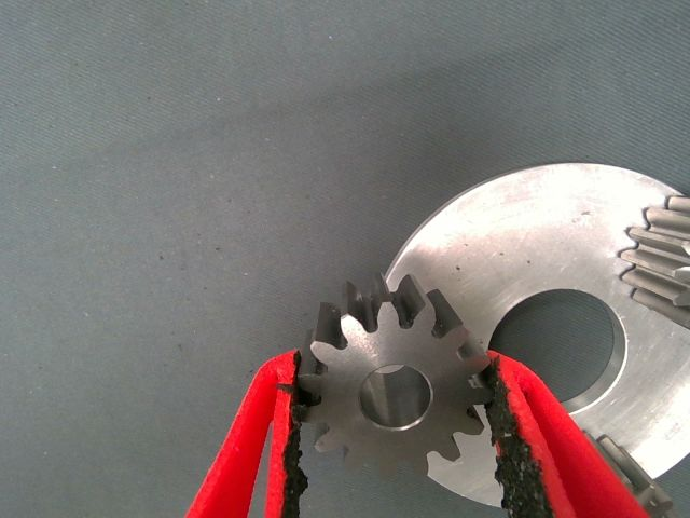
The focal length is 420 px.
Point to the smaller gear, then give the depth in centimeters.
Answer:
(394, 394), 9.6 centimeters

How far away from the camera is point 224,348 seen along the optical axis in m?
0.167

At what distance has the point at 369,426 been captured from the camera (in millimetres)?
88

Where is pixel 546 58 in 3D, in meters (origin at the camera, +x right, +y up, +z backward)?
(0.066, 0.070, -0.142)

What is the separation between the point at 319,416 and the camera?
3.42 inches

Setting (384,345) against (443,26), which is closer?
(384,345)

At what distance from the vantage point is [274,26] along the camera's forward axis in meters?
0.141

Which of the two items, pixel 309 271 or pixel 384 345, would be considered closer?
pixel 384 345

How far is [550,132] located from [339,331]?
0.110m

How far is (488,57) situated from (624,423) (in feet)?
0.487

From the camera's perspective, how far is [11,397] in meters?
0.174

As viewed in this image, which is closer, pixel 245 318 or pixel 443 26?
pixel 443 26

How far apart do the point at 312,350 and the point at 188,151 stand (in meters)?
0.101

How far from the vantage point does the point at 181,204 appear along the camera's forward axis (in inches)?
6.08

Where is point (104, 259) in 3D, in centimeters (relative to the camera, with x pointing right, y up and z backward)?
(-9.5, 0.2, -16.0)

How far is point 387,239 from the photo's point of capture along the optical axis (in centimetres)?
15.5

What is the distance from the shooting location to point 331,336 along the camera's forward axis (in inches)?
3.44

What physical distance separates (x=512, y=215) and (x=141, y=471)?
185 millimetres
